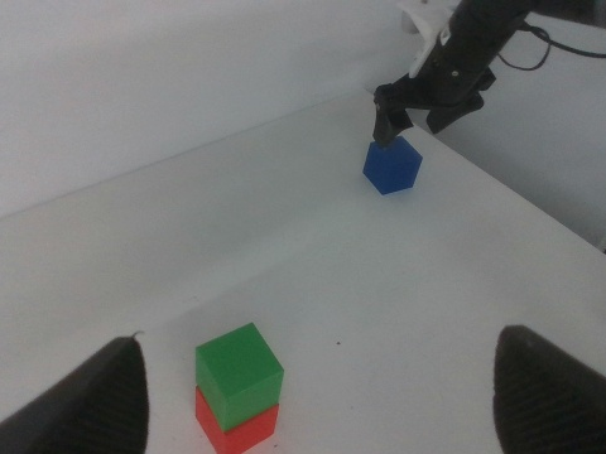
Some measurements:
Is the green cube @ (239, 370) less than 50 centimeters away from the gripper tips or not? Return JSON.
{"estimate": true}
